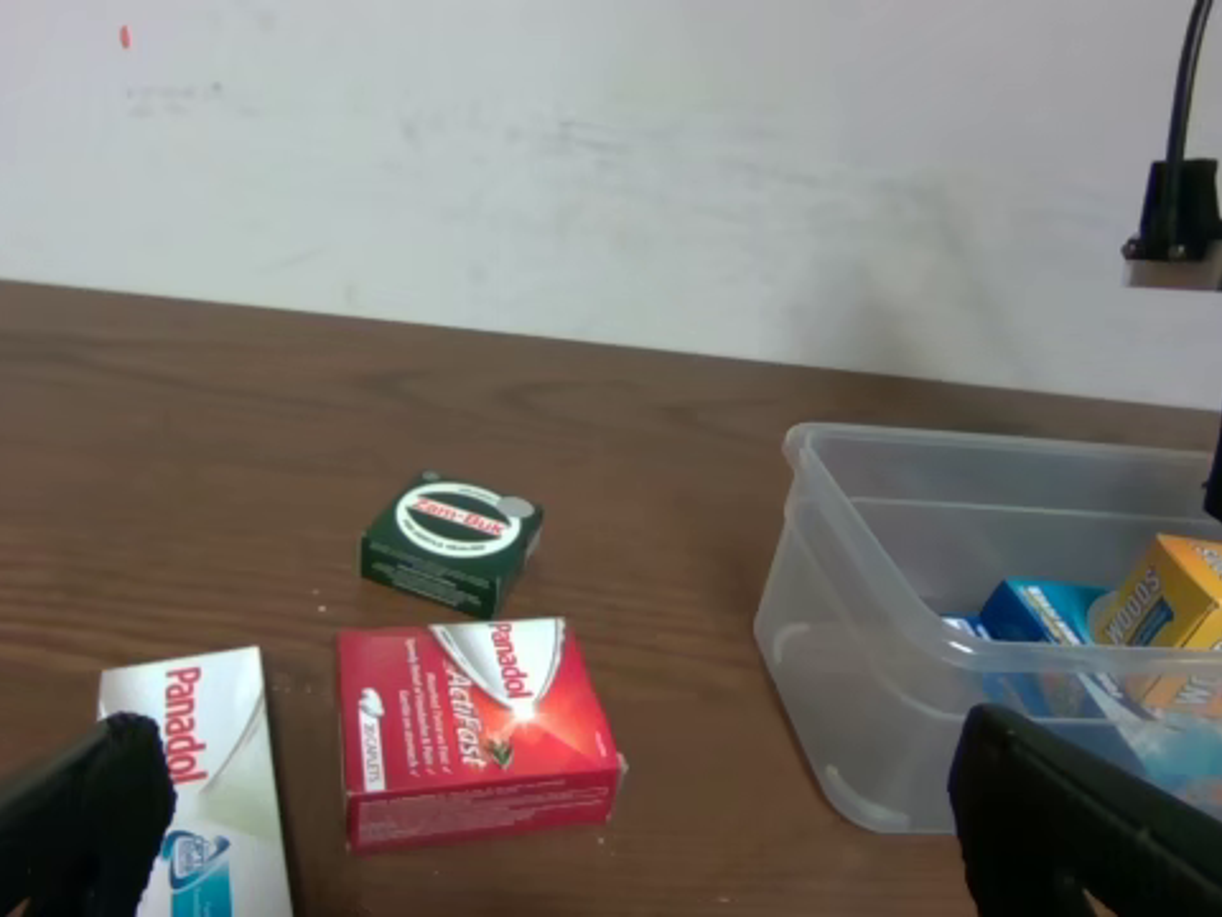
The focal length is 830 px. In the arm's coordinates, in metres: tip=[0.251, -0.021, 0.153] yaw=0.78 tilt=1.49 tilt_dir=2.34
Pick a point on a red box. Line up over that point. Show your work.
Red box: pixel (479, 755)
Where the gripper would land: below the image
Offset right in the image ≈ 0.004 m
Offset up in the image ≈ 0.112 m
Image right, in the arm's axes = (cos(yaw), sin(yaw)) = (cos(0.78), sin(0.78)) = (0.711, 0.703)
Image up, in the arm's axes = (-sin(yaw), cos(yaw)) = (-0.703, 0.711)
Move = offset right * image right + offset up * image up = 0.004 * (0.711, 0.703) + 0.112 * (-0.703, 0.711) = (-0.076, 0.082) m
Goal = tip + move = (0.251, -0.021) + (-0.076, 0.082) = (0.175, 0.061) m
Length of the move = sqrt((-0.076)^2 + 0.082^2) = 0.112 m
Lined up before moving (within 0.02 m)? 0.112 >= 0.02, so no
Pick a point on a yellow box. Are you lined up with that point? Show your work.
Yellow box: pixel (1210, 597)
Where the gripper would land: below the image
Offset right in the image ≈ 0.261 m
Offset up in the image ≈ 0.168 m
Image right, in the arm's axes = (cos(yaw), sin(yaw)) = (cos(0.78), sin(0.78)) = (0.711, 0.703)
Image up, in the arm's axes = (-sin(yaw), cos(yaw)) = (-0.703, 0.711)
Move = offset right * image right + offset up * image up = 0.261 * (0.711, 0.703) + 0.168 * (-0.703, 0.711) = (0.067, 0.303) m
Goal = tip + move = (0.251, -0.021) + (0.067, 0.303) = (0.318, 0.282) m
Length of the move = sqrt(0.067^2 + 0.303^2) = 0.310 m
Lined up (within 0.02 m)? 0.310 >= 0.02, so no
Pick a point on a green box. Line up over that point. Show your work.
Green box: pixel (446, 546)
Where the gripper would land: below the image
Offset right in the image ≈ -0.017 m
Offset up in the image ≈ 0.222 m
Image right, in the arm's axes = (cos(yaw), sin(yaw)) = (cos(0.78), sin(0.78)) = (0.711, 0.703)
Image up, in the arm's axes = (-sin(yaw), cos(yaw)) = (-0.703, 0.711)
Move = offset right * image right + offset up * image up = -0.017 * (0.711, 0.703) + 0.222 * (-0.703, 0.711) = (-0.168, 0.146) m
Goal = tip + move = (0.251, -0.021) + (-0.168, 0.146) = (0.083, 0.125) m
Length of the move = sqrt((-0.168)^2 + 0.146^2) = 0.223 m
Lined up before moving (within 0.02 m)? 0.223 >= 0.02, so no
